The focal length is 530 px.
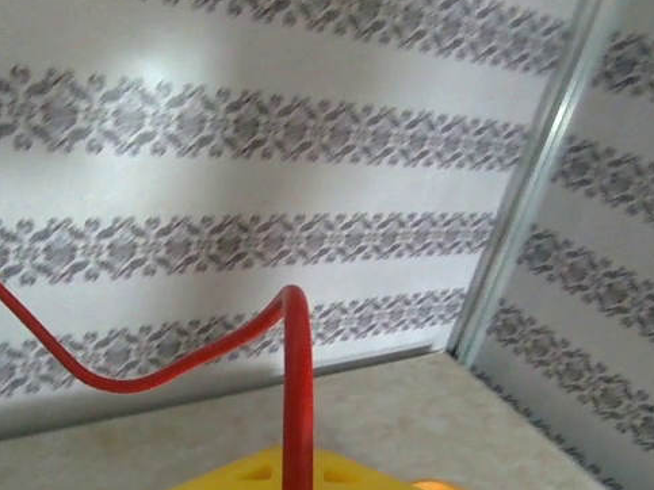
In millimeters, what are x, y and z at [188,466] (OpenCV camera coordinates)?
(-148, 238, 549)

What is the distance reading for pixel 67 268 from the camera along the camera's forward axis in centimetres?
51.1

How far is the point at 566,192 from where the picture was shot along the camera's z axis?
77.9cm

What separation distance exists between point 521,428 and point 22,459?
0.628 meters

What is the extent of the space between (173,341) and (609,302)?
1.883ft

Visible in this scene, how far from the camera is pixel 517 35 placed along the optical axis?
695 mm

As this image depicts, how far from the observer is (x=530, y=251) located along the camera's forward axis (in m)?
0.829

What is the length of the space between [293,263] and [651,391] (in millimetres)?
487

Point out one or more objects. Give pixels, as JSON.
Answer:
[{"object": "red cable", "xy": [297, 412]}]

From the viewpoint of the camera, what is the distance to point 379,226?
0.719 meters

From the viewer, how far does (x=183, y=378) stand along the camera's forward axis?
644 millimetres

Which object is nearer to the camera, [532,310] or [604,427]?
[604,427]

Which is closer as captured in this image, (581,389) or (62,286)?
(62,286)

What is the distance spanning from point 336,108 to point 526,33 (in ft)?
0.925

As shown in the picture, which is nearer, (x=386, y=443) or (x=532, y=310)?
(x=386, y=443)

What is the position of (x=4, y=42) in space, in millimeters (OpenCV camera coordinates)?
(-253, -159, 410)

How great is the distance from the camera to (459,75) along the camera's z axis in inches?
26.56

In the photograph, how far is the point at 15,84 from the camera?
424 millimetres
